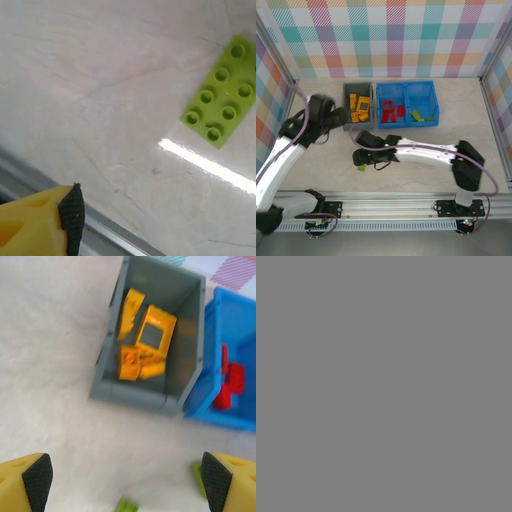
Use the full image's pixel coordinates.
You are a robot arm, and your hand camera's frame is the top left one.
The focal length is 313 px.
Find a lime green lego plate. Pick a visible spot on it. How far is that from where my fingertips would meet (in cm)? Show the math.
Where the fingertips would meet: pixel (171, 200), depth ≈ 9.3 cm
Lime green lego plate: pixel (228, 91), depth ≈ 18.4 cm
Ahead = object depth - fingertip depth = 18.4 - 9.3 = 9.1 cm
Right of the fingertips ≈ 3.5 cm
Down from the fingertips ≈ -3.0 cm
Straight-line distance = √(ahead² + right² + down²) = √(9.1² + 3.5² + (-3.0)²) = 10.2 cm
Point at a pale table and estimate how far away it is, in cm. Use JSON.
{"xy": [75, 10], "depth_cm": 23.4}
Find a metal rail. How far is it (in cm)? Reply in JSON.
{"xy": [11, 165], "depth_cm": 27.6}
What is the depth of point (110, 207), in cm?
23.5
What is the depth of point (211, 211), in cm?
20.4
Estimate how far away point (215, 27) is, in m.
0.193
